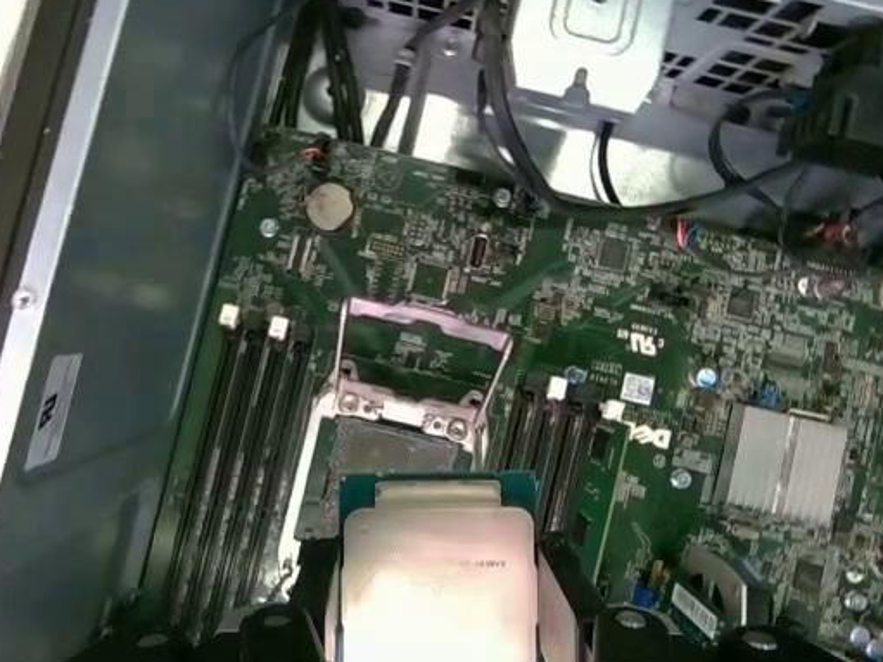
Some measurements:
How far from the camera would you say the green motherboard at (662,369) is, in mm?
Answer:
That's 291 millimeters.
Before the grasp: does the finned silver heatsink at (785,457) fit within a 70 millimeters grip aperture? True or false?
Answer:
true
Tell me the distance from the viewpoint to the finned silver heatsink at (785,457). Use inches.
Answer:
Its depth is about 10.9 inches.
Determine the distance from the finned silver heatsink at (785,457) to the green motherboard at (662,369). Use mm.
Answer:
Roughly 59 millimeters.
